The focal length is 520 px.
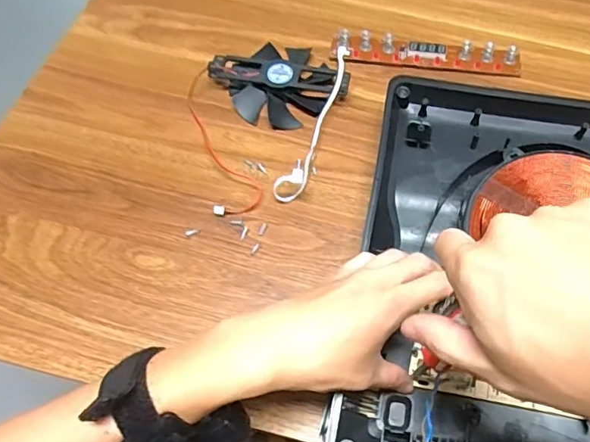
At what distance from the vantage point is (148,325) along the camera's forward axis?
0.459 m

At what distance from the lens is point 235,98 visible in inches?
21.68

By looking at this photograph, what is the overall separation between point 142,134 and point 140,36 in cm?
12.7

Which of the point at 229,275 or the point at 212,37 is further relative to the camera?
the point at 212,37

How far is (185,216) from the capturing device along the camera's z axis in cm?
50.6

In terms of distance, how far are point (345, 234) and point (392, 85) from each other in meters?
0.147

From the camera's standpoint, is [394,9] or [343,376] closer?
[343,376]

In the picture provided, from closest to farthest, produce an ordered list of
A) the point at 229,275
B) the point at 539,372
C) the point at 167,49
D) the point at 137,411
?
the point at 539,372
the point at 137,411
the point at 229,275
the point at 167,49

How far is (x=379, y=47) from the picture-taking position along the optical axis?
56.2 cm

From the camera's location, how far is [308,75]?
56.3cm

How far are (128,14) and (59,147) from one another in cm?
17.5

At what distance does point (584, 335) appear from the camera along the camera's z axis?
0.164 metres

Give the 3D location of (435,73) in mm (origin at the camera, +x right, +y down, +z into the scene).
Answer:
(153, -159, 543)

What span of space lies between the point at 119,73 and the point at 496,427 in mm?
505

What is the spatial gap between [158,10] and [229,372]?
464 mm

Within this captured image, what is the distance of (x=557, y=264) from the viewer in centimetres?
17.6

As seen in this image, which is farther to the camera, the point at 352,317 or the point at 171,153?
the point at 171,153

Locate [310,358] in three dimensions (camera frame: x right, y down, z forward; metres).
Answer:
(0.011, 0.085, 0.320)

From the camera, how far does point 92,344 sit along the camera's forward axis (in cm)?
45.7

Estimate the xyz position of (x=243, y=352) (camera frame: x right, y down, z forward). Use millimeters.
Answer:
(-28, 78, 316)

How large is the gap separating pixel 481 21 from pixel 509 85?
103 millimetres

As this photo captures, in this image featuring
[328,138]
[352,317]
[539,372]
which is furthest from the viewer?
[328,138]

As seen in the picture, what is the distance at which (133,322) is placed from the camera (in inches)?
18.20
